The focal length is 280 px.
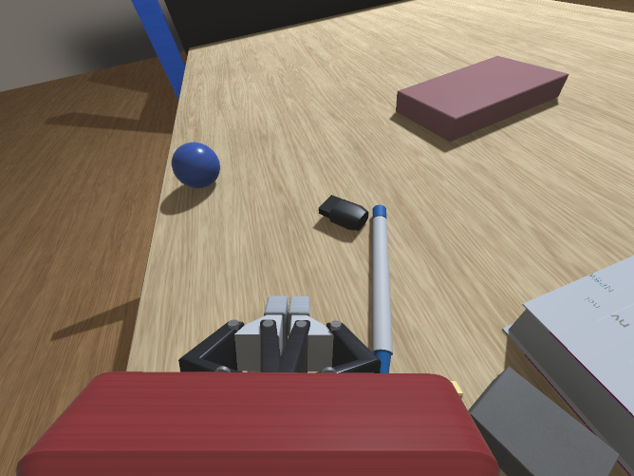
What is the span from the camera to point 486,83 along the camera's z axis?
0.280 meters

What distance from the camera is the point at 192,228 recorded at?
0.740 ft

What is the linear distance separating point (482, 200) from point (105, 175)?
2134 mm

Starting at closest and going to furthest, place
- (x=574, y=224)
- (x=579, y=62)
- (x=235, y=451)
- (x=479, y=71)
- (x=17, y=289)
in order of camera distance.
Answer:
(x=235, y=451) < (x=574, y=224) < (x=479, y=71) < (x=579, y=62) < (x=17, y=289)

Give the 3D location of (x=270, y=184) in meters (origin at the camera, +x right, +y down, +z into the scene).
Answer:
(-0.041, -0.047, 0.251)

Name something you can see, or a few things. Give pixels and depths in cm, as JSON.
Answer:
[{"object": "block", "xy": [539, 438], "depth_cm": 9.9}, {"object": "pen", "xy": [381, 290], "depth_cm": 15.7}, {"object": "ball", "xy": [195, 165], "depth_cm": 23.2}, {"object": "plug", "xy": [344, 213], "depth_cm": 19.6}, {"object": "box", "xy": [478, 96], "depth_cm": 26.3}]

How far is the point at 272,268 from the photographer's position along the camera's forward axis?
189 mm

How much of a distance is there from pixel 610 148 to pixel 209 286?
0.323 metres

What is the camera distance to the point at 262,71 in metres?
0.460

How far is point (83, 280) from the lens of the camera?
118.2 centimetres

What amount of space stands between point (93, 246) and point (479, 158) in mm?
1603

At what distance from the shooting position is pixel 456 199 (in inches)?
8.24

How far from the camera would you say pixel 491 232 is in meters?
0.186

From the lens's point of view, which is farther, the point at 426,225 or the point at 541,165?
the point at 541,165

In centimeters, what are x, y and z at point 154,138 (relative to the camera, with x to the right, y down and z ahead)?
(-116.7, -71.5, 201.0)

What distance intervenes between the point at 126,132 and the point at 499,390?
2.679m

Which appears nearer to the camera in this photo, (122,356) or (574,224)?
(574,224)

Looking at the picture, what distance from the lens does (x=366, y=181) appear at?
9.31 inches
